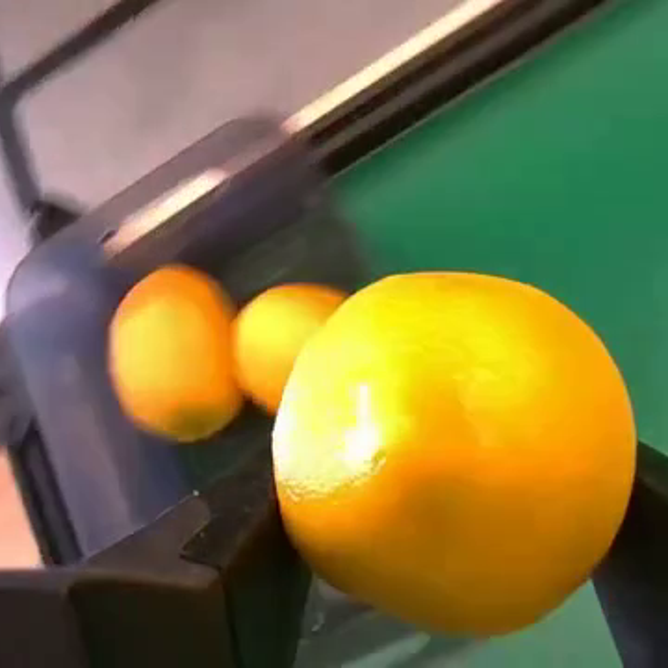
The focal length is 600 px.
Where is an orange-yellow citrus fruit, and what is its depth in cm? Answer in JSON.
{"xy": [451, 446], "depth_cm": 6.7}
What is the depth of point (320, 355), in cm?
7.9
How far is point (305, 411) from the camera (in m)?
0.076
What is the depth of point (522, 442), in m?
0.068
